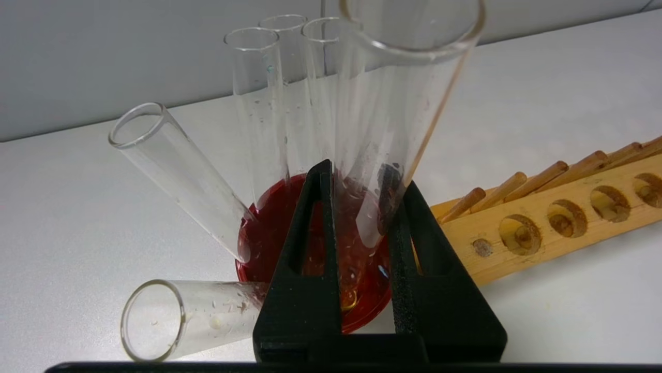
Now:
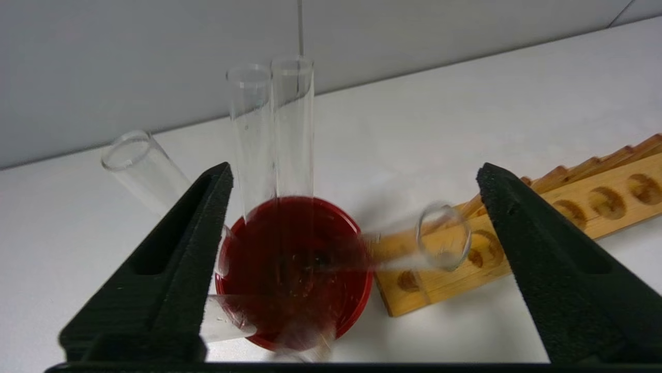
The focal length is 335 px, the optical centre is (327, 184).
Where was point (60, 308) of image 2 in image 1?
[60, 288]
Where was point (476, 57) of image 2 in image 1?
[498, 40]
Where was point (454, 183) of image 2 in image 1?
[475, 169]
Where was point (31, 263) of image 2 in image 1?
[30, 240]
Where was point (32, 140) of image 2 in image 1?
[31, 111]
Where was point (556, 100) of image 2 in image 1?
[583, 87]
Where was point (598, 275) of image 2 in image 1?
on the gripper
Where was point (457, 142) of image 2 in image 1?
[479, 126]
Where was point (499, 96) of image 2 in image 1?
[523, 80]
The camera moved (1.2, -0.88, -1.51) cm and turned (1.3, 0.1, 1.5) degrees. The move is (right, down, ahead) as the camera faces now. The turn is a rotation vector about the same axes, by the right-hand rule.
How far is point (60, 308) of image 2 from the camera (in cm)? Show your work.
Same point in image 1: (60, 288)
Lens distortion: small
Without the rotation = (60, 288) rotated by (-1.3, -0.1, -1.5) degrees = (60, 304)
Disparity in y = 304 − 308 = -4 px, too small to triangulate
Estimated depth ≈ 24.5 cm
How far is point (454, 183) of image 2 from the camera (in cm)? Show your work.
Same point in image 1: (475, 169)
Lens distortion: small
Without the rotation = (475, 169) rotated by (-1.3, -0.1, -1.5) degrees = (474, 173)
Disparity in x = 474 − 454 = 20 px
Pixels from centre = 474 − 327 = 147 px
Depth = (focal length × move right − pixels from centre × move ahead) / disparity = (335 × 1.2 − 147 × (-1.51)) / 20 = (402 − (-221.97)) / 20 = 623.97 / 20 = 31.2 cm
